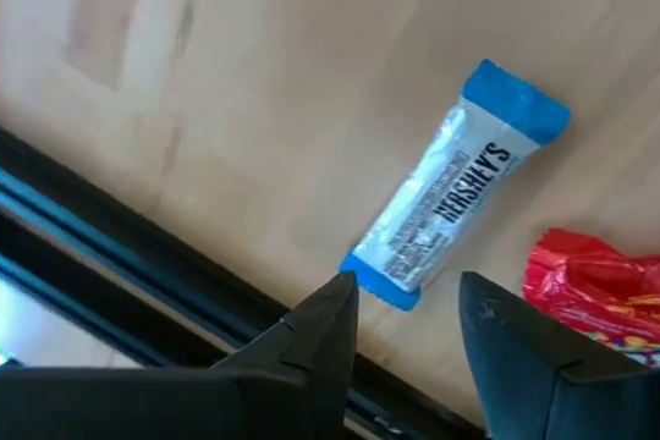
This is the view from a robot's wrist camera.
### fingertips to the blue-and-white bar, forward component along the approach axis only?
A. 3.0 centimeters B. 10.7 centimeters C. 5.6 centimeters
A.

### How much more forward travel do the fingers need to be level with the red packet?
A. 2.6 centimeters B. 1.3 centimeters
B.

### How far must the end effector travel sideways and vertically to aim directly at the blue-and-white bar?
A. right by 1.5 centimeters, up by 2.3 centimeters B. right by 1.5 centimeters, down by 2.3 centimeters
A.

